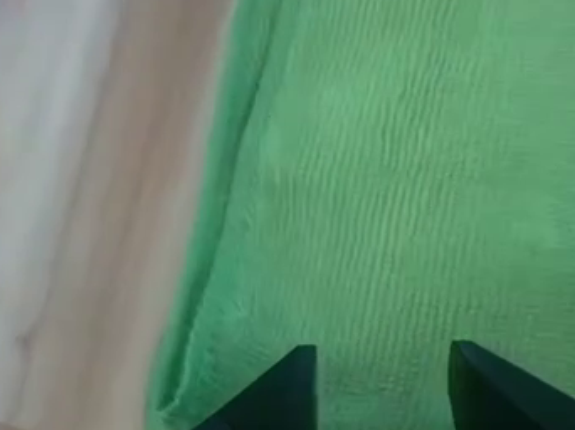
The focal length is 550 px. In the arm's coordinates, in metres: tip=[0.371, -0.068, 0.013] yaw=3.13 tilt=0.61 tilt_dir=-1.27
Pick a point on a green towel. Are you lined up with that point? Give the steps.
Green towel: at (535, 160)
Where the gripper would land, going straight down: (388, 370)
Gap right in the picture ≈ 0.035 m
Gap up in the picture ≈ 0.047 m
Picture right, in the arm's axes = (cos(yaw), sin(yaw)) = (cos(3.13), sin(3.13)) = (-1.000, 0.012)
Picture up, in the arm's axes = (-sin(yaw), cos(yaw)) = (-0.012, -1.000)
Move = gap right * picture right + gap up * picture up = 0.035 * (-1.000, 0.012) + 0.047 * (-0.012, -1.000) = (-0.036, -0.047) m
New position = tip + move = (0.371, -0.068) + (-0.036, -0.047) = (0.335, -0.115) m
Length of the move = sqrt((-0.036)^2 + (-0.047)^2) = 0.059 m
Lined up (within 0.02 m)? 0.059 >= 0.02, so no
